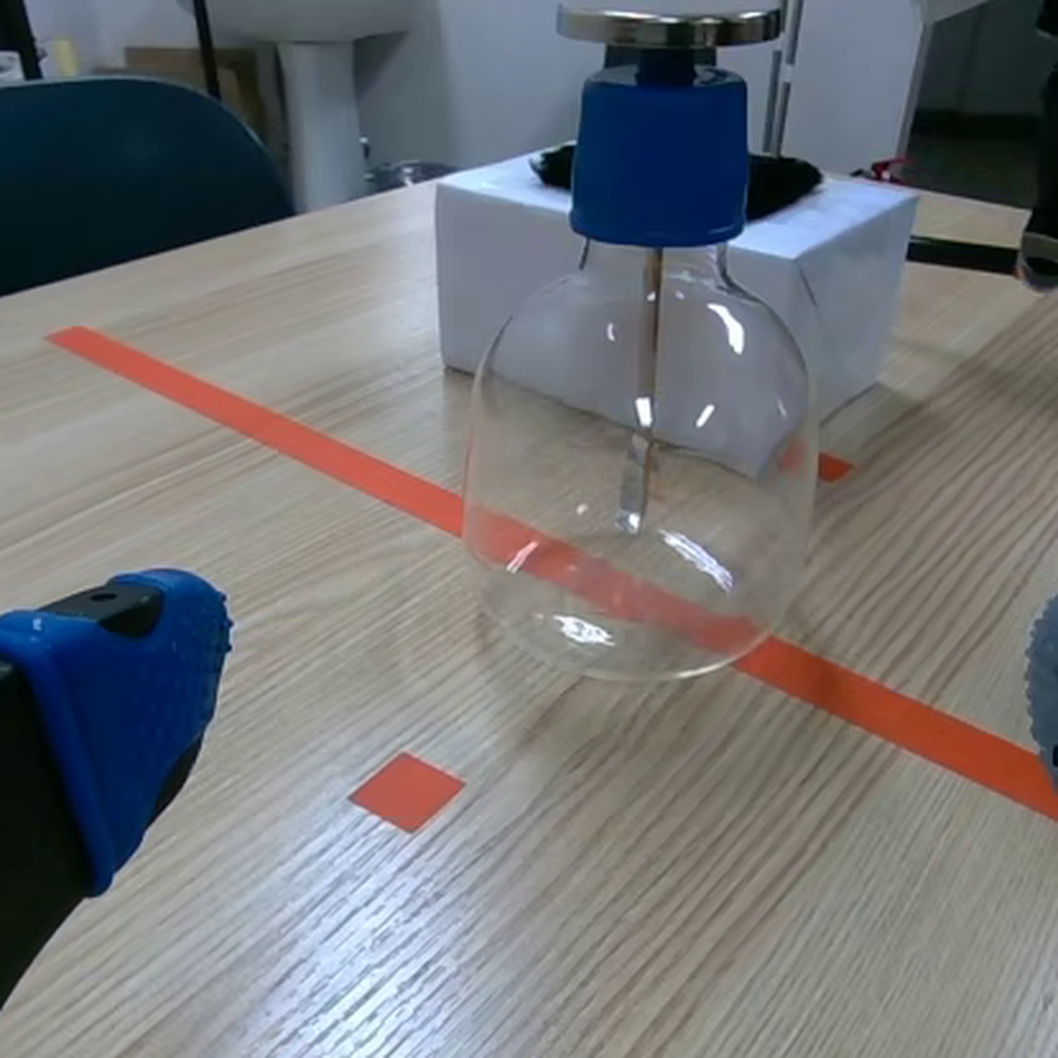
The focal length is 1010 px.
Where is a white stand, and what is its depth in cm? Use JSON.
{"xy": [322, 100], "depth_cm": 214.1}
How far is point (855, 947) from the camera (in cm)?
20.6
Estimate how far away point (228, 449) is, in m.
0.372
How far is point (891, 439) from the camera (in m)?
0.394
